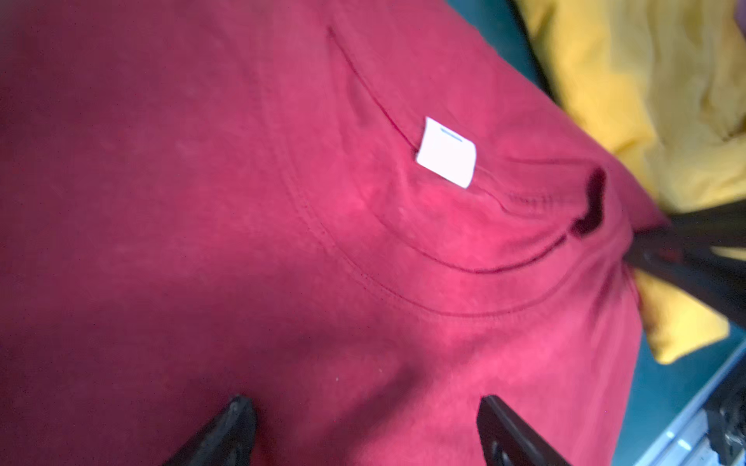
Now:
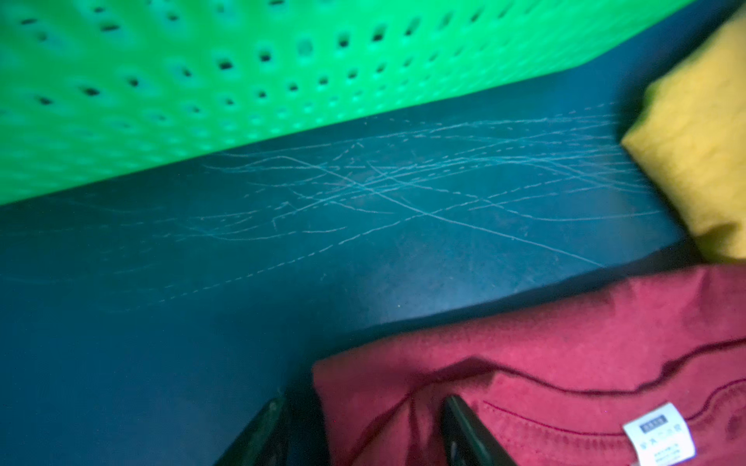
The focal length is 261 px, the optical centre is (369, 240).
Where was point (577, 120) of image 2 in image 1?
out of view
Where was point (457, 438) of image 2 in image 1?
on the gripper
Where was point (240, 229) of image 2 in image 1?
out of view
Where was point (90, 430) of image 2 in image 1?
out of view
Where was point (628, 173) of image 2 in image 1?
out of view
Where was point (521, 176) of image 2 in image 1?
out of view
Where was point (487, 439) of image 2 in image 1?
on the gripper
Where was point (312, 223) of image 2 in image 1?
out of view
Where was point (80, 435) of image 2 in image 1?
out of view
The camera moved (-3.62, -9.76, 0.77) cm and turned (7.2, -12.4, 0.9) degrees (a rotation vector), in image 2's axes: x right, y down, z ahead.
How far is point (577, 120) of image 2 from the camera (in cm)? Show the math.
Match in image 1: out of view, so can't triangulate
Depth: about 12.0 cm
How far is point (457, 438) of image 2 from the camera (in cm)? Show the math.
Match in image 1: it moves with the camera, so can't triangulate
Depth: about 7.5 cm
